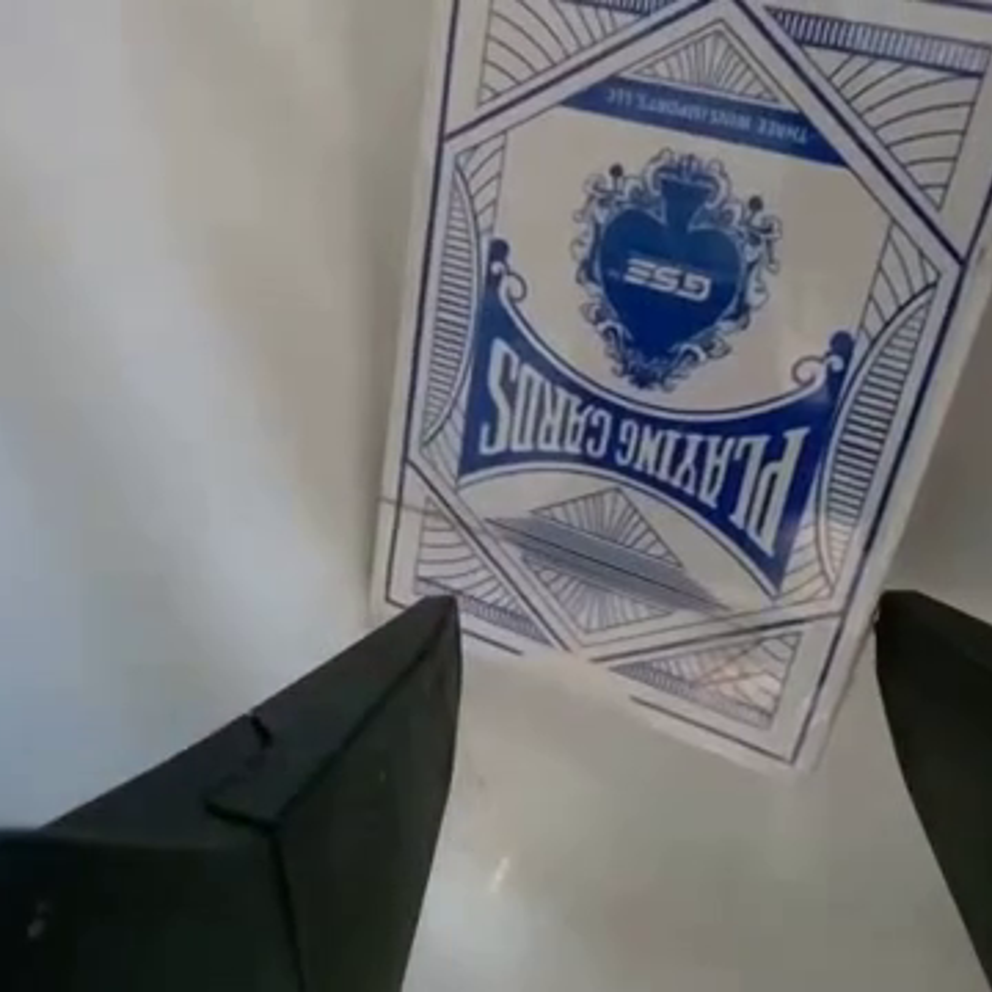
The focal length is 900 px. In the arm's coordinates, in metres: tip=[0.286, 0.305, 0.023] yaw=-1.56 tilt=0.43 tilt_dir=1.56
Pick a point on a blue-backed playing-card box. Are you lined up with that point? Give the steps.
Blue-backed playing-card box: at (709, 351)
Where the gripper would land: (695, 634)
Gap right in the picture: about 0.000 m
Gap up in the picture: about 0.035 m
Picture right, in the arm's axes = (cos(yaw), sin(yaw)) = (cos(-1.56), sin(-1.56)) = (0.011, -1.000)
Picture up, in the arm's axes = (-sin(yaw), cos(yaw)) = (1.000, 0.011)
Move = gap right * picture right + gap up * picture up = 0.000 * (0.011, -1.000) + 0.035 * (1.000, 0.011) = (0.035, 0.000) m
New position = tip + move = (0.286, 0.305) + (0.035, 0.000) = (0.321, 0.305) m
Length of the move = sqrt(0.035^2 + 0.000^2) = 0.035 m
Lined up (within 0.02 m)? 0.035 >= 0.02, so no
